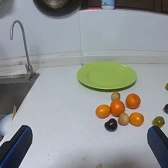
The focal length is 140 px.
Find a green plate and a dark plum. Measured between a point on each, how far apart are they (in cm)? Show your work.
Green plate: pixel (106, 76), depth ≈ 51.8 cm
Dark plum: pixel (111, 125), depth ≈ 29.1 cm
Gap across the image ≈ 12.2 cm
Depth gap = 51.8 − 29.1 = 22.7 cm
Total distance = √(gap across the image² + depth gap²) = √(12.2² + 22.7²) = 25.8 cm
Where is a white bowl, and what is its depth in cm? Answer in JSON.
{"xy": [5, 125], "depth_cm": 48.9}
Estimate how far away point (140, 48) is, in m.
0.614
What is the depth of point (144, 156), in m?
0.233
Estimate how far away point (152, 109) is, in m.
0.355
